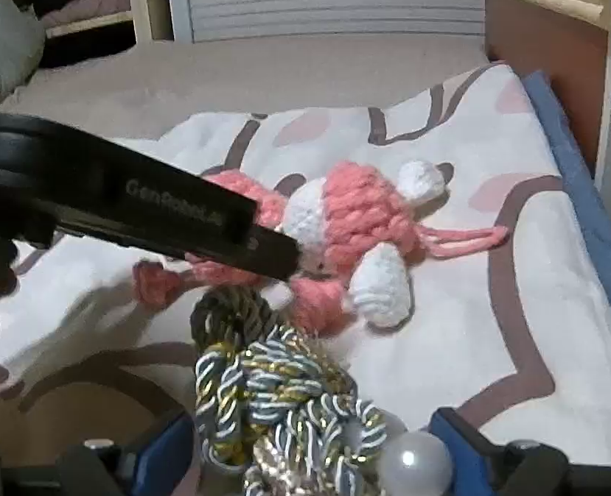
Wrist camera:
### Where in the image can you see a pearl bead? Answer in JSON.
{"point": [414, 466]}

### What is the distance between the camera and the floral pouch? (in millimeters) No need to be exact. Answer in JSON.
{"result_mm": null}

